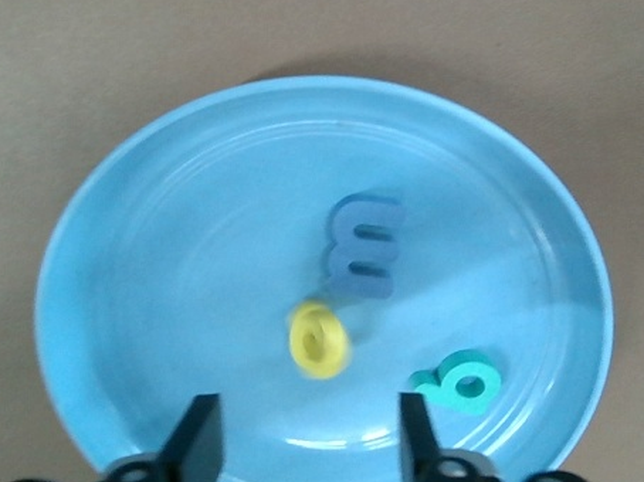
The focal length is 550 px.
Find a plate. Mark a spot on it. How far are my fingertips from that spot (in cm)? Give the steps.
Where the fingertips would meet: pixel (310, 420), depth ≈ 16.4 cm
Plate: pixel (170, 234), depth ≈ 19.2 cm
Forward = object depth - fingertip depth = 19.2 - 16.4 = 2.8 cm
Right of the fingertips ≈ -5.1 cm
Down from the fingertips ≈ -5.5 cm
Total distance = √(forward² + right² + down²) = √(2.8² + (-5.1)² + (-5.5)²) = 8.0 cm
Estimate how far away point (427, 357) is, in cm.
21.4
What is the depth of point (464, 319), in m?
0.207
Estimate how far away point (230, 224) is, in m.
0.193
